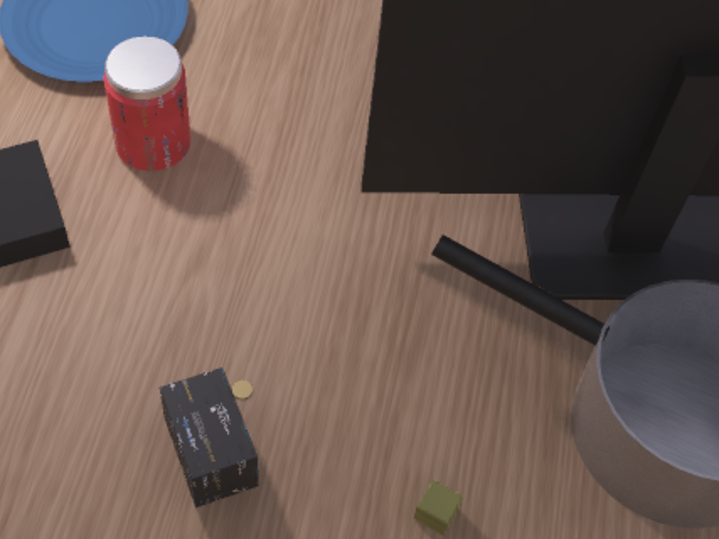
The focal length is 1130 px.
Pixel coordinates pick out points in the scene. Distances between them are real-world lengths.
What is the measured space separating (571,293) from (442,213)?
165 millimetres

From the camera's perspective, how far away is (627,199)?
115.5cm

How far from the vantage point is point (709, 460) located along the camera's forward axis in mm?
1105

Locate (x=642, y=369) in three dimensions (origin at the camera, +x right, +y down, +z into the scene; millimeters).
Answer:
(279, 99, 1153)

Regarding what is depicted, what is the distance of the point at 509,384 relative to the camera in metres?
1.137

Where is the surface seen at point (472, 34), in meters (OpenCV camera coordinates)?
(0.096, -0.202, 0.979)

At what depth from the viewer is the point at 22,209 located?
116.5cm

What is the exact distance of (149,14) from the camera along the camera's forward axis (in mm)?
1381

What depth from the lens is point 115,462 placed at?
1060mm

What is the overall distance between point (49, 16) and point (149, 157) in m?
0.286

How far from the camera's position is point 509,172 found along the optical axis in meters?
1.143

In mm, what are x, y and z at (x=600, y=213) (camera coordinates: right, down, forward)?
(259, -62, 1250)

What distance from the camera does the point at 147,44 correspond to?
1177mm

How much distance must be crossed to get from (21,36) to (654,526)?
89.6 centimetres

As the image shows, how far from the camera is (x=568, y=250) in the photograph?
122.0cm
